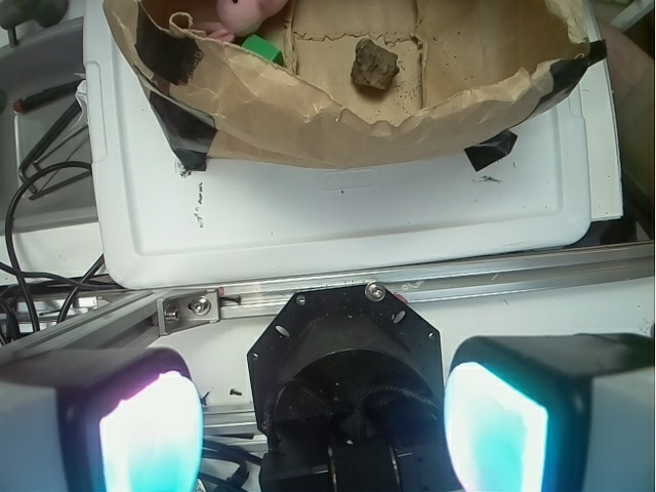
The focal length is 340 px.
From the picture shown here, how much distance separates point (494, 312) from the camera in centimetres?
28.5

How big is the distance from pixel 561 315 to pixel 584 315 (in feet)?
0.085

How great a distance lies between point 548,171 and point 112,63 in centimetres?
39.0

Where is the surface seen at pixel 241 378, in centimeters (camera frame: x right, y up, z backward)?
(-5.8, -10.6, -27.8)

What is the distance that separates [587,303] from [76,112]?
0.510 metres

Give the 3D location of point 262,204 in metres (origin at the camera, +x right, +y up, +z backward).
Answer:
(-0.040, 0.038, -0.277)

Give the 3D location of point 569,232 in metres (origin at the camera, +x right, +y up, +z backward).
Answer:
(0.225, 0.016, -0.281)

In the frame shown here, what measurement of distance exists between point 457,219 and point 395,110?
10.5 cm

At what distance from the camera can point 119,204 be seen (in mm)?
271

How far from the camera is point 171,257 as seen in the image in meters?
0.272

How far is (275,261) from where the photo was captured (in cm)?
27.5

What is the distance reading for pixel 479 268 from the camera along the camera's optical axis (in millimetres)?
283

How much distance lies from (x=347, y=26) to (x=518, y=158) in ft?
0.604

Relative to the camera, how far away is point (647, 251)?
288mm

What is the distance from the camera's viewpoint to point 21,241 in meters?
0.297

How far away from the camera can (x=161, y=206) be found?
0.273 meters

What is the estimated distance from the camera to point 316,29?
0.267 meters

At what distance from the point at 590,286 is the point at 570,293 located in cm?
2.3
